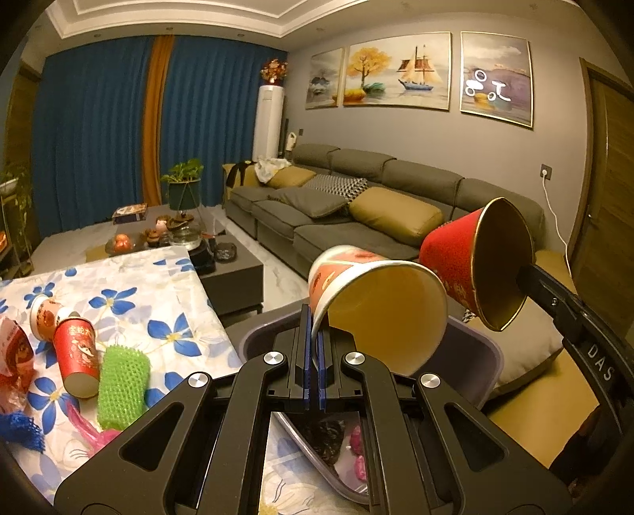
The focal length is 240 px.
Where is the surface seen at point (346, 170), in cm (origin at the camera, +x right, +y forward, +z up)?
(30.2, 214.8, 75.3)

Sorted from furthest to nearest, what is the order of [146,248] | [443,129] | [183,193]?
[443,129]
[183,193]
[146,248]

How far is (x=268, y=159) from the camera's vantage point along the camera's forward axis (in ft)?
8.566

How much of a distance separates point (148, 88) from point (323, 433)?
3490 millimetres

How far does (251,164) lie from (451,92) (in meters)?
2.215

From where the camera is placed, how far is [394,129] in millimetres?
1897

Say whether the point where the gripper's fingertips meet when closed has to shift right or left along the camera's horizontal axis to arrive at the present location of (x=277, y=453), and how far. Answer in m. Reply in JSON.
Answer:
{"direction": "left", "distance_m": 0.035}

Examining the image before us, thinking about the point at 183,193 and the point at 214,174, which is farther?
the point at 214,174

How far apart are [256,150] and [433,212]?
2.539m

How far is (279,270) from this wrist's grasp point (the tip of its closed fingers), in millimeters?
1660

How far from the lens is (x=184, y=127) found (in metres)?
2.502

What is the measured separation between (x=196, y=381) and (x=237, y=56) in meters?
3.773

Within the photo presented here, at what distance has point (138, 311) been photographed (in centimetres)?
30.0

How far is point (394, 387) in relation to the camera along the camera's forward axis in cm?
6.4

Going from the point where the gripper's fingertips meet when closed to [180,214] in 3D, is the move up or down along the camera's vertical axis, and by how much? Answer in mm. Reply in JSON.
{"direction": "up", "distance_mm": 178}

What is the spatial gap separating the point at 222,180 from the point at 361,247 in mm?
2593

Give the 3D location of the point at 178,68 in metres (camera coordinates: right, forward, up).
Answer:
(-1.732, 2.040, 2.345)

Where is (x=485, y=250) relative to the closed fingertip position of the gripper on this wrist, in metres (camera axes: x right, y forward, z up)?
(0.119, 0.007, 0.036)

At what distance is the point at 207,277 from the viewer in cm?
85.4

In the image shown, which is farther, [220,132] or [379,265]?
[220,132]

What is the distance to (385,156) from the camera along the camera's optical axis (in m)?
1.905

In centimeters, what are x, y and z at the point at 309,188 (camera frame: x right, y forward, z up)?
(-4.6, 212.6, 57.2)

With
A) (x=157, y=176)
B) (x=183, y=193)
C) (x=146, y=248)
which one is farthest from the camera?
(x=157, y=176)

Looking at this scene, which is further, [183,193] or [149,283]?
[183,193]

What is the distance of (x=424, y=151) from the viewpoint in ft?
5.682

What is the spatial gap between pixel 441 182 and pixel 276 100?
2.433 meters

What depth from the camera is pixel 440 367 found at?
272mm
